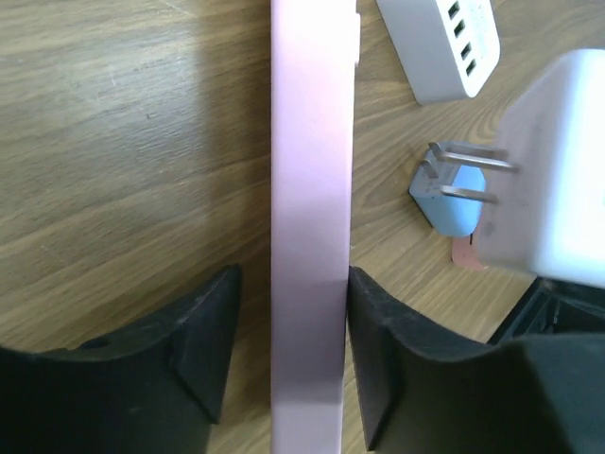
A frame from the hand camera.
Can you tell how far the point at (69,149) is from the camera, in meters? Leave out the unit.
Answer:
0.110
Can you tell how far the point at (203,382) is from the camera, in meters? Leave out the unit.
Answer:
0.097
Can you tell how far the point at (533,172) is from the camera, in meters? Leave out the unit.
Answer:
0.090
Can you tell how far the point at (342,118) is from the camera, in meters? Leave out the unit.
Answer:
0.121
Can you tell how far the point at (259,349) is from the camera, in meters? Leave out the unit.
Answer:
0.166
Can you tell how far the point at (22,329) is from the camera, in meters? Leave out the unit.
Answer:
0.108
